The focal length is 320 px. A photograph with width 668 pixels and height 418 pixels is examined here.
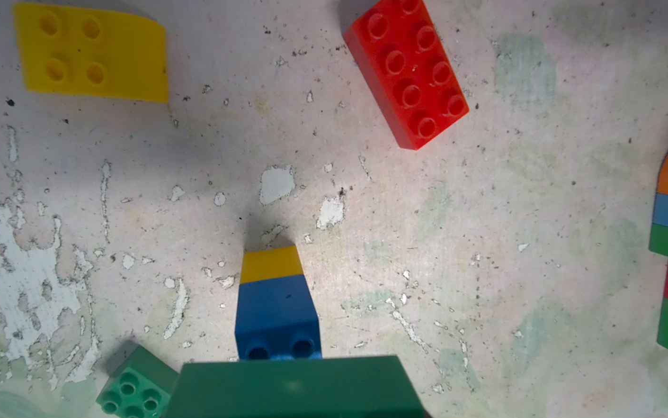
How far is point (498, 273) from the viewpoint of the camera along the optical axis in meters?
0.221

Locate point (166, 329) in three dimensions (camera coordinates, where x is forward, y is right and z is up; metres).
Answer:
(0.183, -0.104, -0.070)

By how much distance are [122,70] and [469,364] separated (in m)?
0.270

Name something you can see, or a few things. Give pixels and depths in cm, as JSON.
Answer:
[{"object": "yellow rounded brick", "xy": [90, 52], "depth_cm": 13.0}, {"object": "green oblong lego brick", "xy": [293, 416], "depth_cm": 6.4}, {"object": "blue brick", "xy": [275, 313], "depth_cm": 12.9}]

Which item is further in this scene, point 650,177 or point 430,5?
point 650,177

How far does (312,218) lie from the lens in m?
0.186

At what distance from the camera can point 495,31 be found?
0.183m

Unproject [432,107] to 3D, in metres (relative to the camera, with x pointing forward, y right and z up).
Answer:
(0.167, 0.047, 0.046)

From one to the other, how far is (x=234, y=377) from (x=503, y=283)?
0.204 m

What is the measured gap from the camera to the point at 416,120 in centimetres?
16.3

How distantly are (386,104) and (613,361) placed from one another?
25.9cm

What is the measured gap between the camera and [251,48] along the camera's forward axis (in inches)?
6.26

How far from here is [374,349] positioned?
21.7cm

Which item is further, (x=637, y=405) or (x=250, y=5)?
(x=637, y=405)

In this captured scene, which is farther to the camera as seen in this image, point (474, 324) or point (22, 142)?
point (474, 324)

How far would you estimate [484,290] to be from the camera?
223 millimetres

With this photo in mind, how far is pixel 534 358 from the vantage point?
247 millimetres
